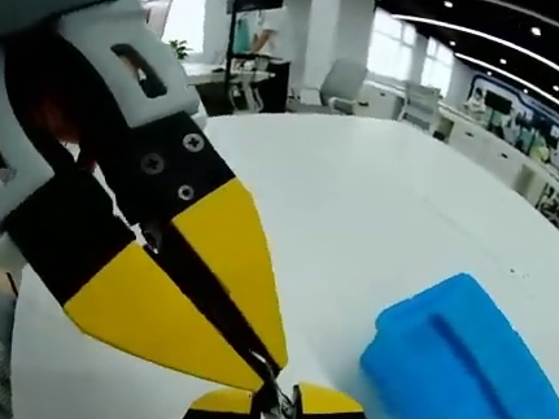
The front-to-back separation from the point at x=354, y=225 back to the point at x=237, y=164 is 10.3 centimetres.
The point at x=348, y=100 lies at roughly 209.1 centimetres from the camera.
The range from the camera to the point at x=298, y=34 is 367.0 centimetres.
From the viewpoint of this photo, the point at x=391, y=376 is 14.2 centimetres away.
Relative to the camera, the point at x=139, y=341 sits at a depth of 4.3 centimetres.
